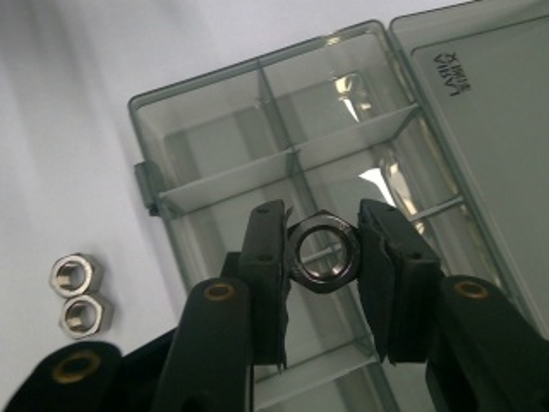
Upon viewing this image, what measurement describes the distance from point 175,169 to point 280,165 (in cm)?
6.5

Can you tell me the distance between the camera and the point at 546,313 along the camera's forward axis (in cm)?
19.2

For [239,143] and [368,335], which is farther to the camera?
[239,143]

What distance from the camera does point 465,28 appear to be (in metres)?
0.22

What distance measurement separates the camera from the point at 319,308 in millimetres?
197

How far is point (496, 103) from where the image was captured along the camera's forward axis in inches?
8.34

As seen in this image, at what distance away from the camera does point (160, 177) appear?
0.18 m

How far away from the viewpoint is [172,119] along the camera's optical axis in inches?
8.05

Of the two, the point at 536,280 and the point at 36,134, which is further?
the point at 36,134

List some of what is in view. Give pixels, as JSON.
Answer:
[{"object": "metal hex nut", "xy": [321, 251]}]

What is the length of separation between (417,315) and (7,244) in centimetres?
21.9

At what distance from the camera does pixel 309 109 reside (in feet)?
0.71

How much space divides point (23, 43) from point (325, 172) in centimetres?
19.7

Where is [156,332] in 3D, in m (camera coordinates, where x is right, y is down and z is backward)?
(-0.061, 0.066, -0.197)

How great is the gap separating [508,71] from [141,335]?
0.26 metres

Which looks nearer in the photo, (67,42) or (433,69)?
(433,69)

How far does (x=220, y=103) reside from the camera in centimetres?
20.5

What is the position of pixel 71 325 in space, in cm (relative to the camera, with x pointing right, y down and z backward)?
(-10.1, 5.9, -18.9)
